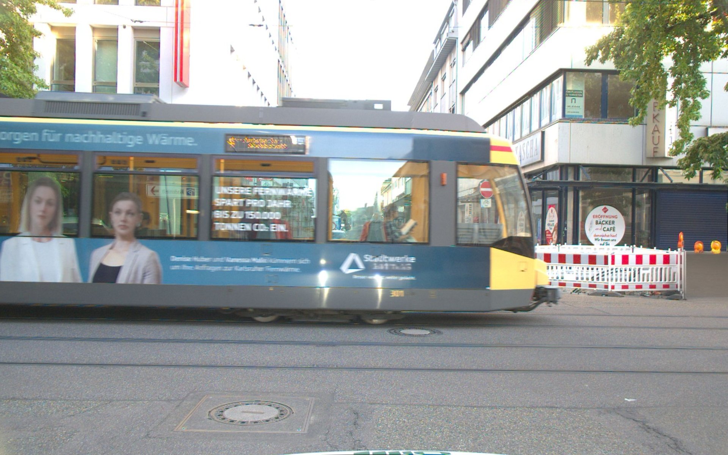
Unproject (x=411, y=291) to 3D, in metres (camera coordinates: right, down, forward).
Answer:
(0.65, 0.99, 9.45)

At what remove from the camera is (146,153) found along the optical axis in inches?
368

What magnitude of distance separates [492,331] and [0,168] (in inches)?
307

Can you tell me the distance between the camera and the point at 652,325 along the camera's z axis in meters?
10.2

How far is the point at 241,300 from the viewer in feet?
30.6

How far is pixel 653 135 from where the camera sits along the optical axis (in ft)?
67.5

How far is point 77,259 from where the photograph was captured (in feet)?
30.3

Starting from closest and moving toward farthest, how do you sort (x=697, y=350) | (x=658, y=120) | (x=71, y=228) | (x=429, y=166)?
(x=697, y=350) < (x=71, y=228) < (x=429, y=166) < (x=658, y=120)

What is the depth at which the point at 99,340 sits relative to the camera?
8178 mm

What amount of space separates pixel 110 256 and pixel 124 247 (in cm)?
25

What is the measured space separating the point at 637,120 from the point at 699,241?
22.7ft

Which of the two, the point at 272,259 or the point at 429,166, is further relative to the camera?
the point at 429,166

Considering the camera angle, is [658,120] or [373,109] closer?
[373,109]

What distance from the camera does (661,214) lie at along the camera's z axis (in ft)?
69.8

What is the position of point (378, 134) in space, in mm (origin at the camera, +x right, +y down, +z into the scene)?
(138, -1335, 9550)

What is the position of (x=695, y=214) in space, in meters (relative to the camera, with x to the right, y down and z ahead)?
(11.33, -0.32, 21.34)

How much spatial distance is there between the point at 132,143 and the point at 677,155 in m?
18.1

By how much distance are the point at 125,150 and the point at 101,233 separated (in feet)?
4.08

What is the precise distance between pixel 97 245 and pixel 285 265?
286 cm

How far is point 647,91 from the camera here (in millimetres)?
16680

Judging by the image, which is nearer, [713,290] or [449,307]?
[449,307]

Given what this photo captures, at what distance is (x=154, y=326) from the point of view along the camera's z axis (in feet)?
29.8

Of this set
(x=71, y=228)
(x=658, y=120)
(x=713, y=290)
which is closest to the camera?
(x=71, y=228)
